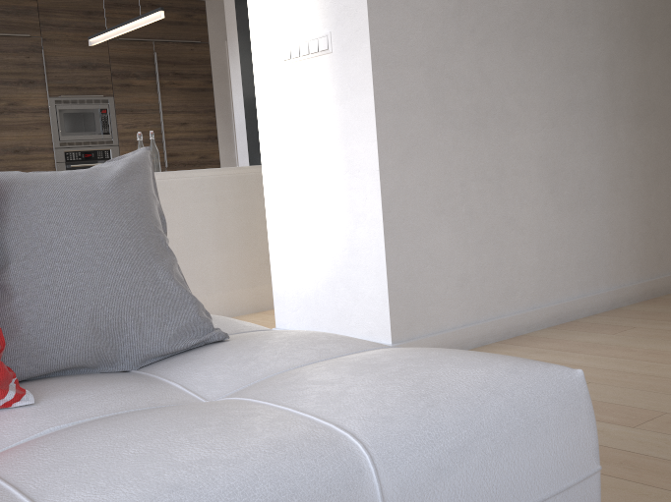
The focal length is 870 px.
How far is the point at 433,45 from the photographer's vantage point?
3.45 metres

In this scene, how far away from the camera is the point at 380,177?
3279 mm

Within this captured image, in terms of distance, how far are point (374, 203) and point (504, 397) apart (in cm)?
202

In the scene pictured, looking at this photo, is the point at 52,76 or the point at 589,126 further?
the point at 52,76

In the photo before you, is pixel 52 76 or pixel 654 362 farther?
pixel 52 76

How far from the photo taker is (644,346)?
3411 mm

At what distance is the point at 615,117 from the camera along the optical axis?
14.0 feet

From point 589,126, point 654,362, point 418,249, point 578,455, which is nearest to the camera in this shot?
point 578,455

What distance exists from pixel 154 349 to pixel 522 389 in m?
0.71

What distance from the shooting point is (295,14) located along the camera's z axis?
3544 millimetres

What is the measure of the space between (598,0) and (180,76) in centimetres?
484

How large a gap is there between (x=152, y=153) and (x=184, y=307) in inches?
148

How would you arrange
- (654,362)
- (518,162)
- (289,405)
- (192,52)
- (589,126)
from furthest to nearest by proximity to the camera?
(192,52) → (589,126) → (518,162) → (654,362) → (289,405)

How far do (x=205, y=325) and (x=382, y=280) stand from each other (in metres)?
1.64

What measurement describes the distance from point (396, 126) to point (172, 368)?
6.31 ft

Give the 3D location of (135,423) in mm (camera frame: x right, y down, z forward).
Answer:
(-281, 243, 1212)

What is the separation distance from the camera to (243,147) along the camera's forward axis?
7.08 meters

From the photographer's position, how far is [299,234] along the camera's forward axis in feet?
12.1

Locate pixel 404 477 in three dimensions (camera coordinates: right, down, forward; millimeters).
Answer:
(94, 307, 1172)

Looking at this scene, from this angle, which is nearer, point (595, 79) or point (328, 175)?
point (328, 175)

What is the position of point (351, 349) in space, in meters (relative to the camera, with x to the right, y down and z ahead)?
(0.03, 0.19, 1.69)

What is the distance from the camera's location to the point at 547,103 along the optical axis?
3.93 metres

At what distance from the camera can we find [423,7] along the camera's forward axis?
134 inches
